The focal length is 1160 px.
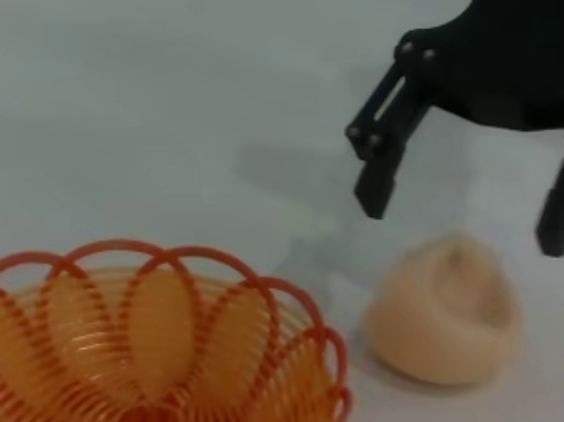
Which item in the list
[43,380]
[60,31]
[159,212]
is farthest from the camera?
[60,31]

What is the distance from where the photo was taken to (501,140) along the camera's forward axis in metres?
0.69

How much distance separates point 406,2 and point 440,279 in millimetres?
466

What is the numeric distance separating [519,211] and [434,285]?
6.60 inches

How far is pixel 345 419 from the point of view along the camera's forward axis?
1.436 feet

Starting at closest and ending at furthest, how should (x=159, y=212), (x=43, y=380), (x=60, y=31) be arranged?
(x=43, y=380), (x=159, y=212), (x=60, y=31)

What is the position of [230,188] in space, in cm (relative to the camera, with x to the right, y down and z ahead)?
(-2.6, -1.1, 59.0)

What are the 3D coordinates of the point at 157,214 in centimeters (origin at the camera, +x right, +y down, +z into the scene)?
(-5.9, 0.2, 55.6)

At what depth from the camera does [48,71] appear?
0.68 meters

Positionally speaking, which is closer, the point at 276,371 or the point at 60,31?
the point at 276,371

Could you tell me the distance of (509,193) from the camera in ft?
2.08

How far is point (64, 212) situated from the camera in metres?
0.54

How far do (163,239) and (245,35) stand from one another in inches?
11.07

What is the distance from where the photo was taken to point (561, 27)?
0.46m

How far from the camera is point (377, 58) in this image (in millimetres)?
775

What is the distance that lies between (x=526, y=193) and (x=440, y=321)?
7.65 inches

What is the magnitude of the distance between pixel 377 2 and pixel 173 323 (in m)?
0.49

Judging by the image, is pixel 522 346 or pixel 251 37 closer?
pixel 522 346

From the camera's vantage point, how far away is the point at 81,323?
0.44 metres

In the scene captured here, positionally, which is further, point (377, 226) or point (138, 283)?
point (377, 226)

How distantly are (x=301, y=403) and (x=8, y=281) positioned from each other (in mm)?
142

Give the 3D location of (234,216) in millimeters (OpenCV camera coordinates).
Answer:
(-23, 3, 566)

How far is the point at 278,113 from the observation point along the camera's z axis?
2.223 ft
